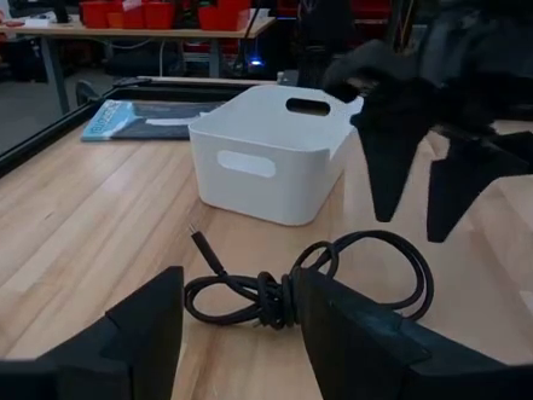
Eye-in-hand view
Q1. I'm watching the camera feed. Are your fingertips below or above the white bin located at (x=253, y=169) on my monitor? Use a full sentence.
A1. The fingertips appear below the white bin located at (x=253, y=169) in the picture.

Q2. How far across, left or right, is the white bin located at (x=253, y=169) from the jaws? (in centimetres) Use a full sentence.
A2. To line the gripper up with the white bin located at (x=253, y=169), it needs to move 2.8 centimetres to the right.

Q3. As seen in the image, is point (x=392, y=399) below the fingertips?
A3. Yes.

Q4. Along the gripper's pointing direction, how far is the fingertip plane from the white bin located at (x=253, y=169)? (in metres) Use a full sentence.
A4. Ignoring sideways offset, the white bin located at (x=253, y=169) is ahead of the fingertips along the tool axis by 0.276 metres.

